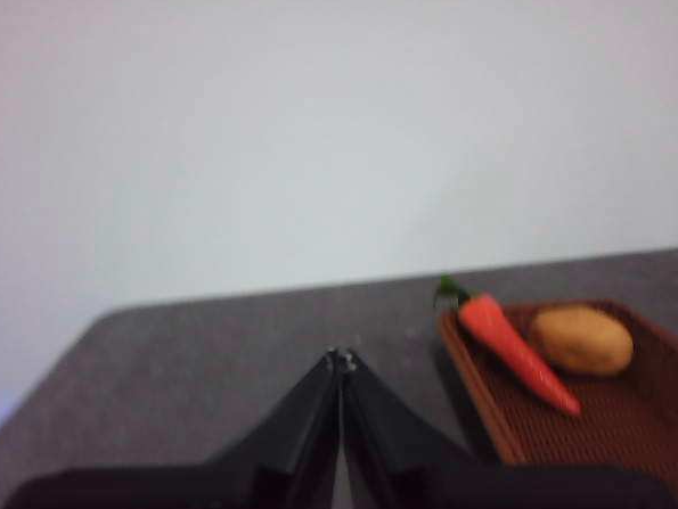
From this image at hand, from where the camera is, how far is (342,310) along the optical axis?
71.9 cm

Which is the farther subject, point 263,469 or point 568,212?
point 568,212

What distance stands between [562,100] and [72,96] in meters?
0.675

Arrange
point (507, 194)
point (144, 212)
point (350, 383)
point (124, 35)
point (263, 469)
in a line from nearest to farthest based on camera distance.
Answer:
point (263, 469), point (350, 383), point (124, 35), point (144, 212), point (507, 194)

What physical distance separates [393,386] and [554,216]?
0.447 meters

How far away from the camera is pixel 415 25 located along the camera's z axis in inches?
27.61

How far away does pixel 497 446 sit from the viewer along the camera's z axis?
0.342 meters

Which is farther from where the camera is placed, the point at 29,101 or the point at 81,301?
the point at 81,301

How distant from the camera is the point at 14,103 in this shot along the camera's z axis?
681mm

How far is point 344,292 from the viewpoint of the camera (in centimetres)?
77.9

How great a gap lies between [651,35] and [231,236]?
26.10 inches

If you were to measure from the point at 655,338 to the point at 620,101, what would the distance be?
440 millimetres

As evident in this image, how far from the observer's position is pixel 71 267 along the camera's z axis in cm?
75.6

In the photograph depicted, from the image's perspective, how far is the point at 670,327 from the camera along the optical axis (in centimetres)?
60.3

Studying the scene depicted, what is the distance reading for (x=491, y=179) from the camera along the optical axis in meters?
0.782

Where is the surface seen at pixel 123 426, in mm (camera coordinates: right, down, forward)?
(-207, 166, 498)

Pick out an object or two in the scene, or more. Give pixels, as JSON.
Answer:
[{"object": "basket", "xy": [503, 421]}]

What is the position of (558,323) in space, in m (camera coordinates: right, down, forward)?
(0.207, 0.066, 0.488)
